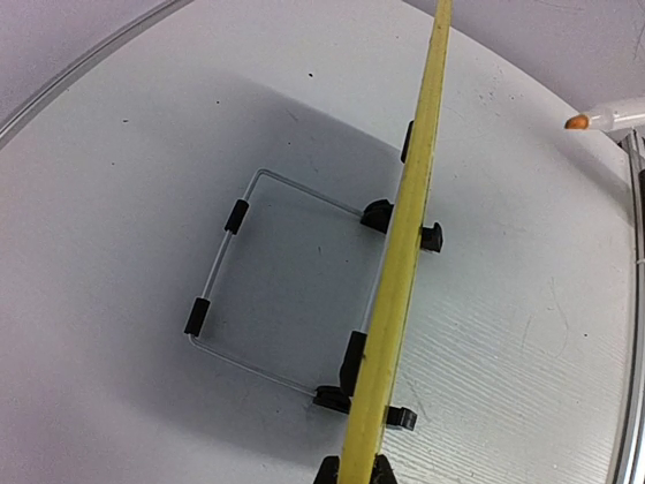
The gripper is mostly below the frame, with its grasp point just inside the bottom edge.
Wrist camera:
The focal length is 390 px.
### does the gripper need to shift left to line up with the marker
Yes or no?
no

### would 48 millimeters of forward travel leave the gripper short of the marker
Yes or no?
no

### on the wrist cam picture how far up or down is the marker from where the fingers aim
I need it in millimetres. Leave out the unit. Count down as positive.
-90

